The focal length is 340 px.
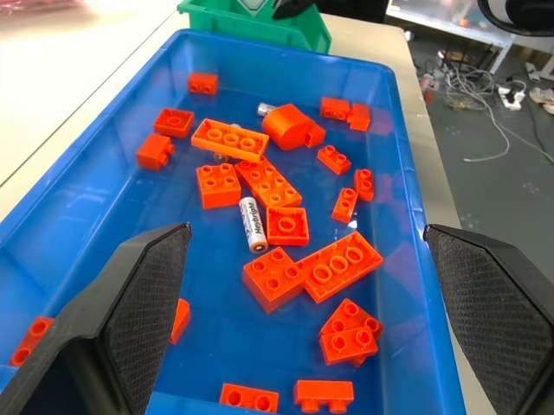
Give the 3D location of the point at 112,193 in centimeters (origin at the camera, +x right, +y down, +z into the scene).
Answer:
(-12.5, -1.2, 26.0)

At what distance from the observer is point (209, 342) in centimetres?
20.4

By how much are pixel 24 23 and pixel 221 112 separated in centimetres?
33.5

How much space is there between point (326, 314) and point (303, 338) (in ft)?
0.074

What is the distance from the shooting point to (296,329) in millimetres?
213

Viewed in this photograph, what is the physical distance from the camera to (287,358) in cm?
20.2

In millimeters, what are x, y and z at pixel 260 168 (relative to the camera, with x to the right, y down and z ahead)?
(-14, -35, 294)

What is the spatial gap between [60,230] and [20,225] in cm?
3.2

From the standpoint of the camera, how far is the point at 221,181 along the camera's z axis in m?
0.270

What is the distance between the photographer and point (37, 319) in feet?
0.622

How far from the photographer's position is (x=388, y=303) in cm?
20.9

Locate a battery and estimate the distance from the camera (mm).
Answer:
(250,224), 251 mm

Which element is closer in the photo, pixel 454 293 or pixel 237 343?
pixel 454 293

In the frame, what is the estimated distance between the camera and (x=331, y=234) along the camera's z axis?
266mm

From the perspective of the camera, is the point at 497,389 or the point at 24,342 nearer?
the point at 497,389

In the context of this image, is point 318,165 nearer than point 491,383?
No

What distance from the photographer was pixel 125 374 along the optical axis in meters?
0.061

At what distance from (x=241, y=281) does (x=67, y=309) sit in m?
0.176
